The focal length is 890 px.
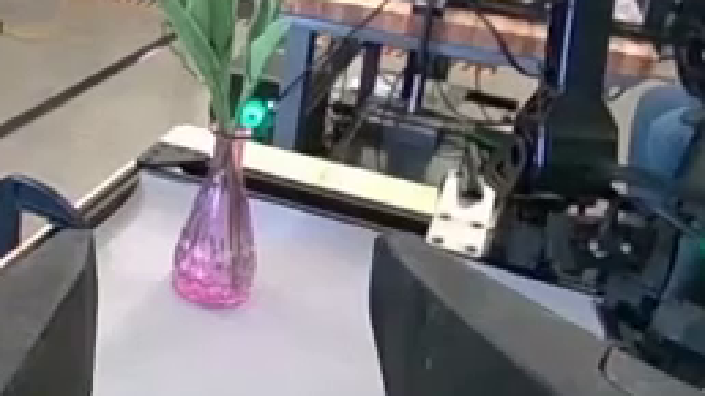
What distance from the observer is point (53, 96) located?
3353mm

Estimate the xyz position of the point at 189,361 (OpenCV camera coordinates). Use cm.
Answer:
(-12.0, 12.0, 64.7)

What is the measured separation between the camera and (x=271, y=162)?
96.7 cm

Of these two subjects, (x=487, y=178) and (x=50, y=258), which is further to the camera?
(x=487, y=178)

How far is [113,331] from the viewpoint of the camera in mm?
658

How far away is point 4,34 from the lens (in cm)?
394.5

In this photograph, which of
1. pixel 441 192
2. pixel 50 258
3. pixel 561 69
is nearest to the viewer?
pixel 50 258

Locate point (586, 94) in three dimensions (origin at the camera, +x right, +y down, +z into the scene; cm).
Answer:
(18.3, -8.6, 76.3)

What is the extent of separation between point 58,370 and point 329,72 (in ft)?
7.201

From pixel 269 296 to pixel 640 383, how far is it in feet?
2.230

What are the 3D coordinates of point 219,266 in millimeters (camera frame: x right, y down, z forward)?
(-108, 55, 713)

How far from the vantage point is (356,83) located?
9.520ft

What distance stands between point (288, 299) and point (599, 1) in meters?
0.344

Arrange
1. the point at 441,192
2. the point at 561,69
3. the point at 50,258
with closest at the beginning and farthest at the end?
the point at 50,258 < the point at 561,69 < the point at 441,192

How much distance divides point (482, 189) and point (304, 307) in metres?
0.301

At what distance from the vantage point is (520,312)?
0.088m

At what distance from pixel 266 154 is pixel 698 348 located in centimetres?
54.1

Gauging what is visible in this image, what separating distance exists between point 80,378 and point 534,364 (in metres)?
0.044

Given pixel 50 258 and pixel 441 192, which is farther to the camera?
pixel 441 192

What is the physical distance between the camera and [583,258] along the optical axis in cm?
80.4

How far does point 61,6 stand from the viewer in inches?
176.48

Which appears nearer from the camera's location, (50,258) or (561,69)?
(50,258)

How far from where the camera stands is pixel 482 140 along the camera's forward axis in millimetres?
972
